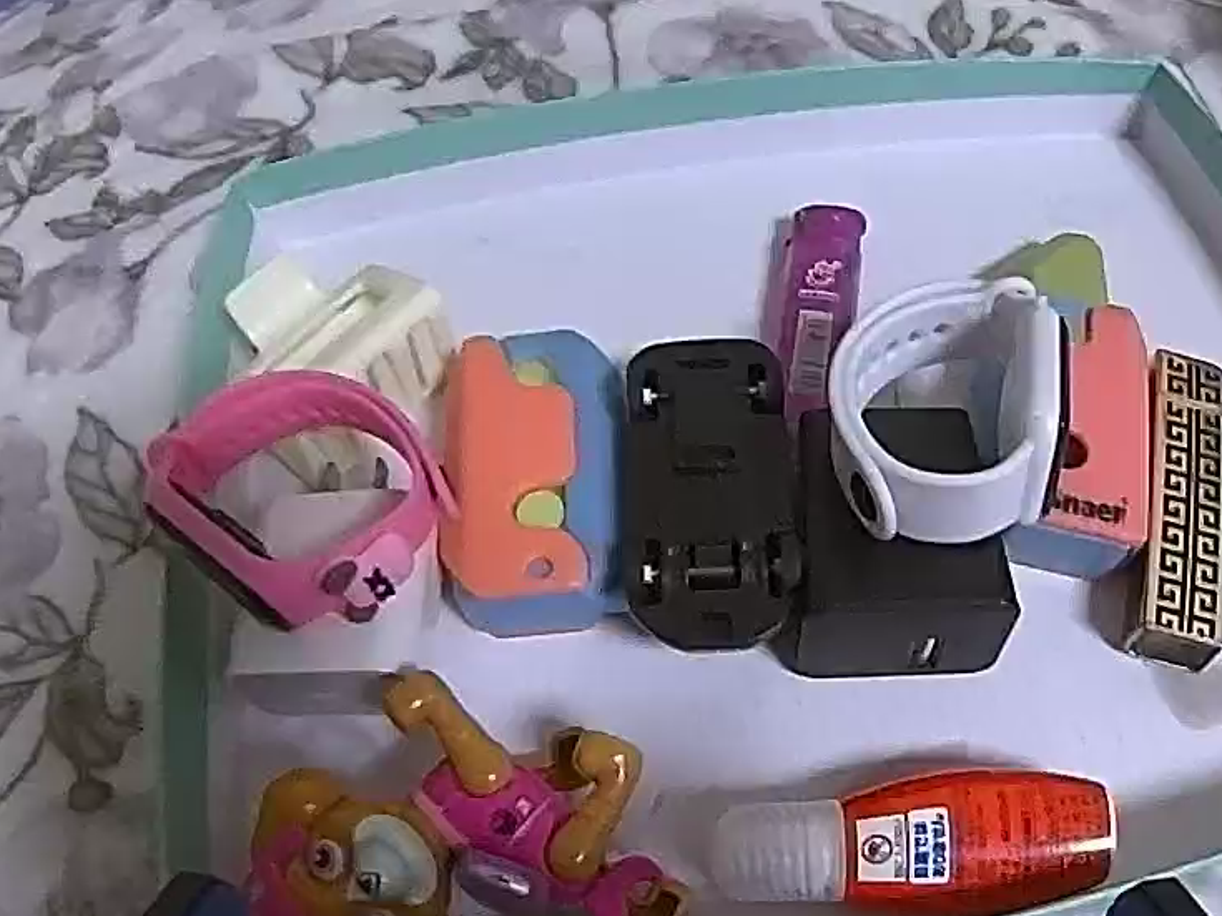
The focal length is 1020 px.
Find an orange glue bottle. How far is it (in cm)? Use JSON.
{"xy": [958, 840], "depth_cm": 17.5}
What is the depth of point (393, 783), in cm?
20.5
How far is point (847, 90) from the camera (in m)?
0.272
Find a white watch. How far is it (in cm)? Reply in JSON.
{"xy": [1003, 323], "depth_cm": 20.1}
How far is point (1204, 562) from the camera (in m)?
0.203
